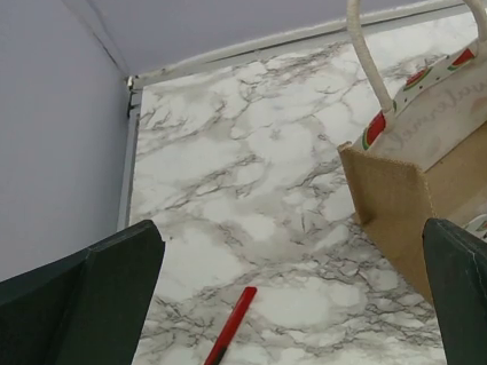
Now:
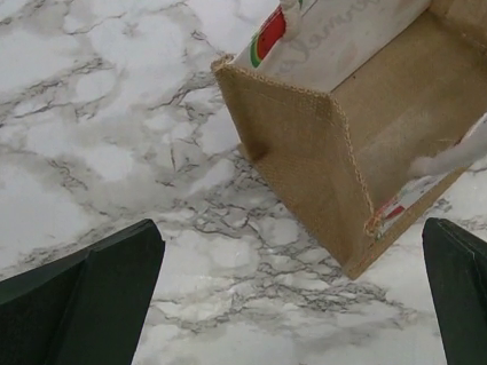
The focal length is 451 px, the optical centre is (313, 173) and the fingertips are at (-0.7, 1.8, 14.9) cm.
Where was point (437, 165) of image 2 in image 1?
out of view
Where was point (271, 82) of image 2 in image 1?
[375, 157]
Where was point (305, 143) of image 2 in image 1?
[400, 205]
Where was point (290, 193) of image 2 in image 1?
[391, 249]
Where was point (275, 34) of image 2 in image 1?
[378, 129]
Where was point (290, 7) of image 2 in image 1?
[388, 111]
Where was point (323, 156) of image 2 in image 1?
[414, 214]
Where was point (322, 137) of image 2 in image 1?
[412, 198]
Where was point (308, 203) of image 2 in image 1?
[405, 255]
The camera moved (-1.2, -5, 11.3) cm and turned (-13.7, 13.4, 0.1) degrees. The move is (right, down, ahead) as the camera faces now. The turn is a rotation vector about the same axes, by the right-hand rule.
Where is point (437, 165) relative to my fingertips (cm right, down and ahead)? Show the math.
Same point in image 1: out of view, so can't triangulate
Depth ≈ 20.7 cm
Right of the camera = (x − centre x) × depth ÷ focal length = (437 − 313) × 20.7 ÷ 451 = 5.7 cm
Down from the camera = (y − centre y) × depth ÷ focal length = (165 − 173) × 20.7 ÷ 451 = -0.4 cm
Offset = (right, down, depth) − fingertips = (5.7, -0.4, 20.7) − (-0.7, 1.8, 14.9) = (6.4, -2.2, 5.8) cm
Between the fingers? no
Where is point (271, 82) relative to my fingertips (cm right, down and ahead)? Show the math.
Same point in image 1: (375, 157)
Lens distortion: small
With the camera's turn undone = (375, 157) rotated by (13.7, -13.4, -0.1) degrees = (269, 46)
Shift in y = 46 − 82 = -36 px
Pixels from centre = 46 − 173 = -127 px
Depth = (focal length × move down − pixels from centre × move ahead) ÷ shift = (451 × (-5) − (-127) × 11.3) ÷ (-36) = (-2255 − (-1435.1)) ÷ (-36) = -819.9 ÷ (-36) = 22.8 cm
Right of the camera = (x − centre x) × depth ÷ focal length = (271 − 313) × 22.8 ÷ 451 = -2.1 cm
Down from the camera = (y − centre y) × depth ÷ focal length = (82 − 173) × 22.8 ÷ 451 = -4.6 cm
Offset = (right, down, depth) − fingertips = (-2.1, -4.6, 22.8) − (-0.7, 1.8, 14.9) = (-1.4, -6.4, 7.9) cm
Between the fingers? no
